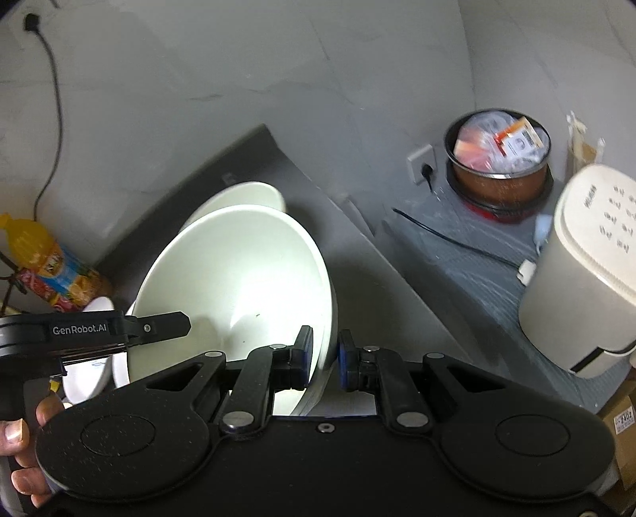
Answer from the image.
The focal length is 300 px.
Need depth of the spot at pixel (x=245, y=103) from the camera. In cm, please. 42.9
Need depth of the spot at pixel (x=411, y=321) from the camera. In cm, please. 24.3
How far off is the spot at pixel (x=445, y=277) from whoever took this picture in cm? 50.2
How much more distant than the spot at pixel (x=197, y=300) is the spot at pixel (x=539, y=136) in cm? 21.7
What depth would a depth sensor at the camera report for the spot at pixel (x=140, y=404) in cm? 5.3
